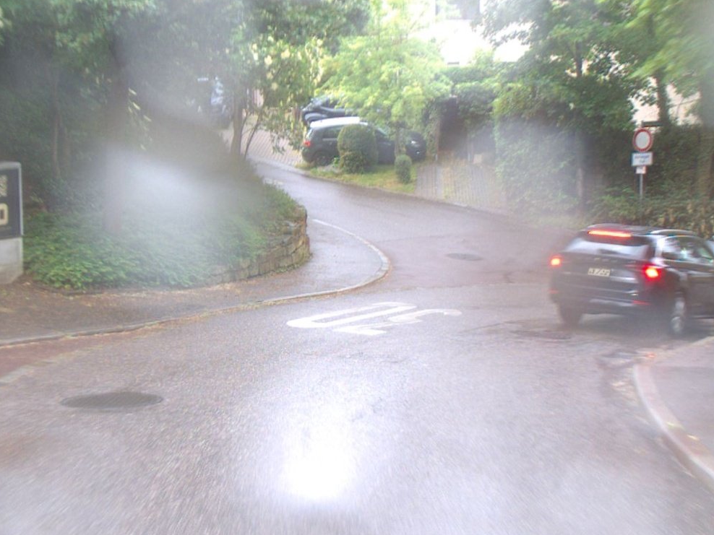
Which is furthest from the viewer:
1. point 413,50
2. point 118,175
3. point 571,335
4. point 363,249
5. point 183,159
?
point 413,50

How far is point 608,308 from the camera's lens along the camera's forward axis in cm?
1608

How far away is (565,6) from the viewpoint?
3227 cm

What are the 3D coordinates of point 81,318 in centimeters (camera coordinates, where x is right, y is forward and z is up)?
(-335, 1411, -60)

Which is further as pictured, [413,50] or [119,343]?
[413,50]

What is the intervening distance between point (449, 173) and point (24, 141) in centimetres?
1990

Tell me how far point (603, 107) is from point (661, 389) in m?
21.3

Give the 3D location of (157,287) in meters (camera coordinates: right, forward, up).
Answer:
(-2.99, 17.47, -0.29)

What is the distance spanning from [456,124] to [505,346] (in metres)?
27.6

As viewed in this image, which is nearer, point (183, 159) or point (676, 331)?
point (676, 331)

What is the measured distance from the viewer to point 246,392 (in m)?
9.75

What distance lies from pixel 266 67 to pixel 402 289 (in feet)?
17.6

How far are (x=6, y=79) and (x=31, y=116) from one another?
92 centimetres

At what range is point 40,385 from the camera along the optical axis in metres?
9.91

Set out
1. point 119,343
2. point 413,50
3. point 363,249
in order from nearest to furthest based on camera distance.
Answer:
1. point 119,343
2. point 363,249
3. point 413,50

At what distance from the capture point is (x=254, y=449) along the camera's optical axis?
754 centimetres

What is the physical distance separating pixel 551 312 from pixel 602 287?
3.68ft

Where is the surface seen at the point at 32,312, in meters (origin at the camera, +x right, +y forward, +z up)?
(-3.99, 14.24, -0.53)

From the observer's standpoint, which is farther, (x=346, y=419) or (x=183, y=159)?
(x=183, y=159)

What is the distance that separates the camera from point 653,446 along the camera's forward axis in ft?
26.1

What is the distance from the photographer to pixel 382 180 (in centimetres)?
3690

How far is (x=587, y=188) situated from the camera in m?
32.7

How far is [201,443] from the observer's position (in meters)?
7.68
